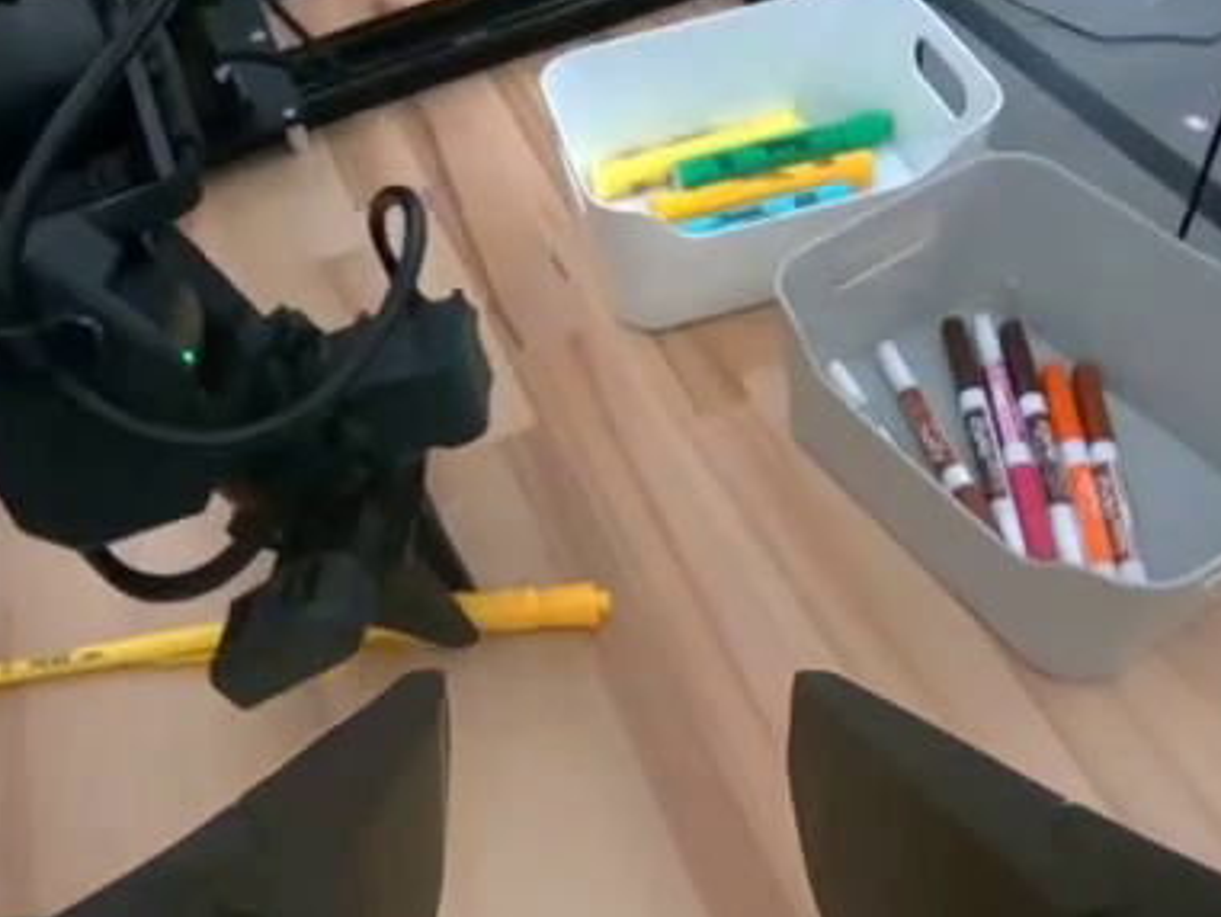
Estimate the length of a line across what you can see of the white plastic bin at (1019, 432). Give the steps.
Actual size ≈ 15.5 cm
Edge pixels: (911, 547), (1190, 251)
Size in pixels = sqrt((1190 - 911)^2 + (547 - 251)^2) = 407 px
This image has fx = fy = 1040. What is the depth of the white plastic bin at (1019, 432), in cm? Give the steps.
Depth = focal length * actual size / size in pixels = 1040 * 15.5 / 407 = 39.6 cm
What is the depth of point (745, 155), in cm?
56.3
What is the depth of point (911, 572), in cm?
42.2
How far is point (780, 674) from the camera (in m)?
0.404
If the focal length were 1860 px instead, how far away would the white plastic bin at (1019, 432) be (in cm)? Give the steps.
Depth = focal length * actual size / size in pixels = 1860 * 15.5 / 407 = 70.8 cm
